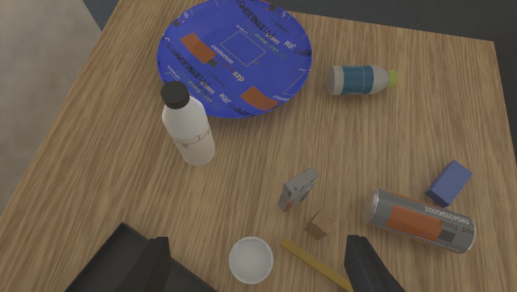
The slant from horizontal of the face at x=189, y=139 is 90°.
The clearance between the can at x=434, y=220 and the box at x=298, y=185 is 82 millimeters.
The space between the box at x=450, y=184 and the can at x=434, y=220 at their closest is 14 millimeters.
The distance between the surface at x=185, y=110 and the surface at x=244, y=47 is 266 millimeters.
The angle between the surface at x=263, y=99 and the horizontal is 23°.
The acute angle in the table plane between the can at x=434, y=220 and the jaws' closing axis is 19°.
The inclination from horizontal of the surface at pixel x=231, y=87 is 0°.
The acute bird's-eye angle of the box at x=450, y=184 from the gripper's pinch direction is 44°.
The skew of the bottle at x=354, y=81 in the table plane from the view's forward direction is 86°.
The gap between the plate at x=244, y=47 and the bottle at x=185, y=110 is 21 millimeters.
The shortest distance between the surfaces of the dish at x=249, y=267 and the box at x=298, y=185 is 50 millimeters.
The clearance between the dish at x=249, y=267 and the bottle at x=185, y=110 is 130 millimeters.
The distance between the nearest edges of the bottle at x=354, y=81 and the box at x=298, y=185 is 174 millimeters.
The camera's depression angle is 66°.
